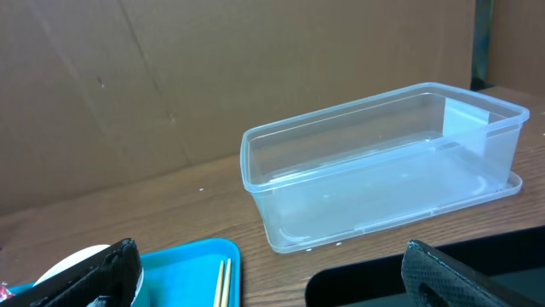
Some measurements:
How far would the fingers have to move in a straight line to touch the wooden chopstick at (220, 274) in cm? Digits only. 26.5
